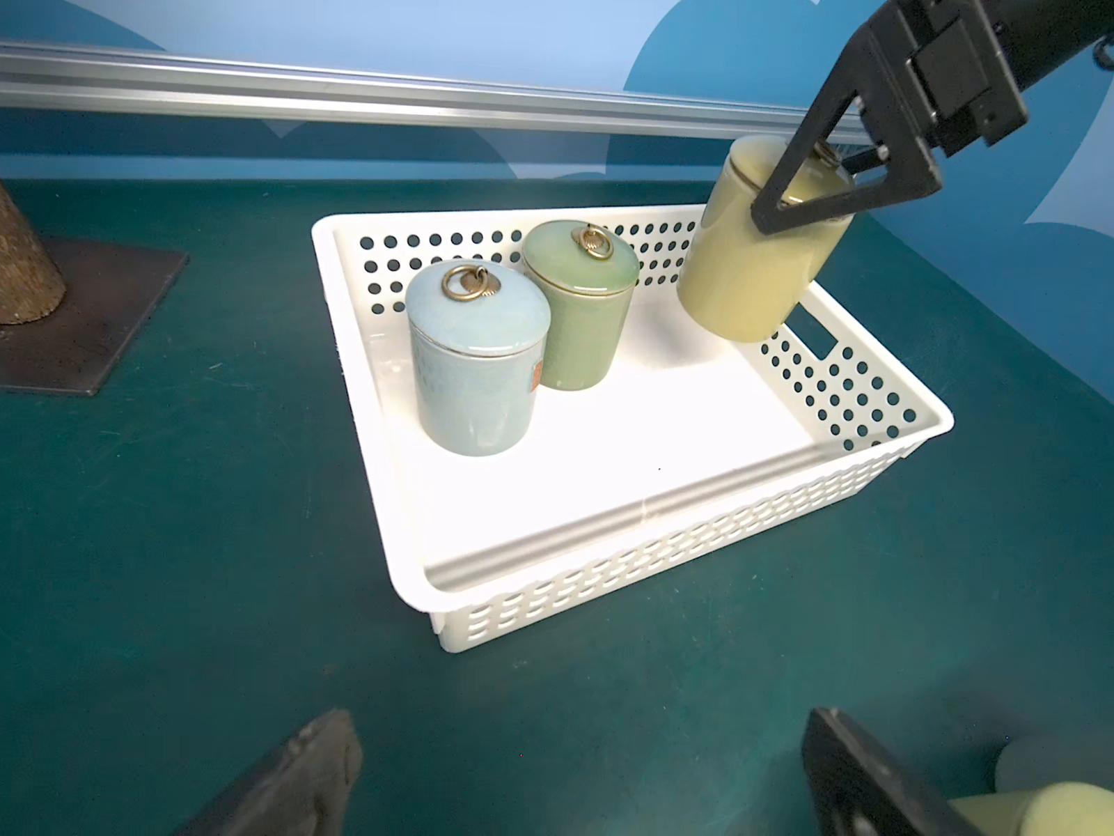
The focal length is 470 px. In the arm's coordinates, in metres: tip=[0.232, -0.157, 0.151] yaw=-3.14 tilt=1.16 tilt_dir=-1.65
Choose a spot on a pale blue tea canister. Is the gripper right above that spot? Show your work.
Pale blue tea canister: at (476, 308)
Where the gripper would land: (520, 792)
Offset right in the picture ~ -0.046 m
Offset up in the picture ~ 0.184 m
Picture right, in the arm's axes = (cos(yaw), sin(yaw)) = (cos(-3.14), sin(-3.14)) = (-1.000, -0.002)
Picture up, in the arm's axes = (-sin(yaw), cos(yaw)) = (0.002, -1.000)
Move = offset right * picture right + offset up * picture up = -0.046 * (-1.000, -0.002) + 0.184 * (0.002, -1.000) = (0.046, -0.184) m
New position = tip + move = (0.232, -0.157) + (0.046, -0.184) = (0.278, -0.341) m
Length of the move = sqrt(0.046**2 + (-0.184)**2) = 0.190 m
Lined up (within 0.02 m)? 0.190 >= 0.02, so no
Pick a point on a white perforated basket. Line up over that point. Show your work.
White perforated basket: at (713, 442)
Where the gripper would land: (520, 792)
Offset right in the picture ~ 0.124 m
Offset up in the picture ~ 0.199 m
Picture right, in the arm's axes = (cos(yaw), sin(yaw)) = (cos(-3.14), sin(-3.14)) = (-1.000, -0.002)
Picture up, in the arm's axes = (-sin(yaw), cos(yaw)) = (0.002, -1.000)
Move = offset right * picture right + offset up * picture up = 0.124 * (-1.000, -0.002) + 0.199 * (0.002, -1.000) = (-0.124, -0.199) m
New position = tip + move = (0.232, -0.157) + (-0.124, -0.199) = (0.108, -0.356) m
Length of the move = sqrt((-0.124)**2 + (-0.199)**2) = 0.234 m
Lined up before the move (within 0.02 m)? 0.234 >= 0.02, so no
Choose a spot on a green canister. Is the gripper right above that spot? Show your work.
Green canister: at (578, 259)
Where the gripper would land: (520, 792)
Offset right in the picture ~ 0.007 m
Offset up in the picture ~ 0.245 m
Picture right, in the arm's axes = (cos(yaw), sin(yaw)) = (cos(-3.14), sin(-3.14)) = (-1.000, -0.002)
Picture up, in the arm's axes = (-sin(yaw), cos(yaw)) = (0.002, -1.000)
Move = offset right * picture right + offset up * picture up = 0.007 * (-1.000, -0.002) + 0.245 * (0.002, -1.000) = (-0.007, -0.245) m
New position = tip + move = (0.232, -0.157) + (-0.007, -0.245) = (0.225, -0.402) m
Length of the move = sqrt((-0.007)**2 + (-0.245)**2) = 0.245 m
Lined up (within 0.02 m)? 0.245 >= 0.02, so no
